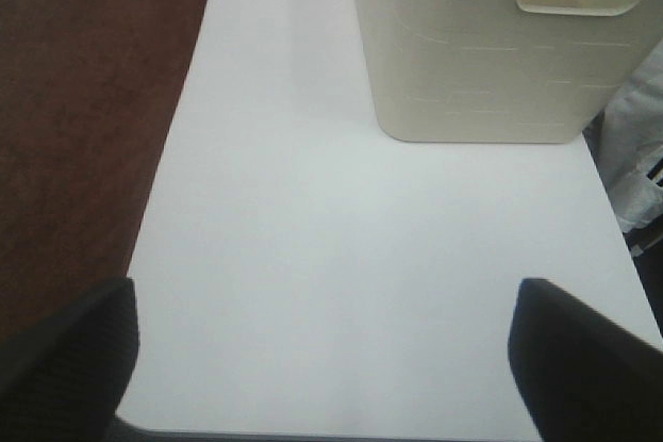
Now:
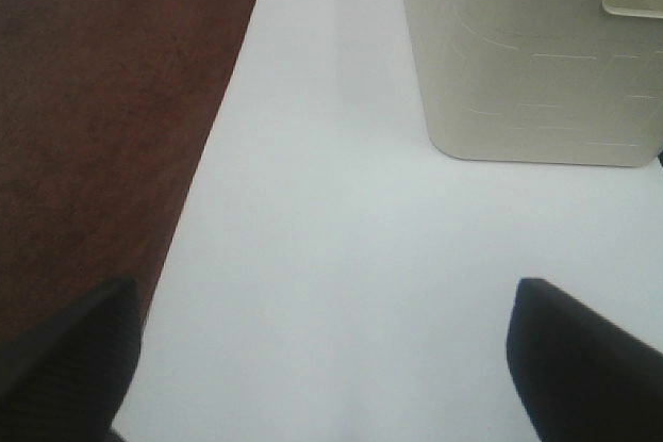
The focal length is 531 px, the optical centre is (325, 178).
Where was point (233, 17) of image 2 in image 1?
[189, 8]
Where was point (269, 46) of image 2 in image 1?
[225, 36]
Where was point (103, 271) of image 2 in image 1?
[77, 257]
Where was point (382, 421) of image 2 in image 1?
[335, 375]
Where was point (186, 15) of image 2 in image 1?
[142, 7]
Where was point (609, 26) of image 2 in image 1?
[525, 21]
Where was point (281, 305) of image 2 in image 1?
[244, 280]
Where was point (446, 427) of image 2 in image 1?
[390, 377]
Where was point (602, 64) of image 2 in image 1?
[523, 54]
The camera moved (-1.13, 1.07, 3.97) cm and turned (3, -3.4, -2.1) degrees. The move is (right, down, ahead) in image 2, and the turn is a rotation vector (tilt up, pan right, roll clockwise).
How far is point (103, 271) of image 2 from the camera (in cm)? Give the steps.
Match in image 1: (77, 257)
Lens distortion: small
With the camera's turn undone = (77, 257) rotated by (-3, 3.4, 2.1) degrees = (109, 275)
Disparity in x = 109 − 103 = 6 px, too small to triangulate
Estimated depth ≈ 37.9 cm
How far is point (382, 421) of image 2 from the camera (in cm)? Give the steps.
Match in image 1: (335, 375)
Lens distortion: small
With the camera's turn undone = (335, 375) rotated by (-3, 3.4, 2.1) degrees = (359, 409)
Disparity in x = 359 − 382 = -23 px
Pixels from centre = 359 − 325 = 34 px
Depth = (focal length × move right − pixels from centre × move ahead) / disparity = (531 × (-1.13) − 34 × 3.97) / (-23) = (-600.03 − 134.98) / (-23) = -735.01 / (-23) = 32.0 cm
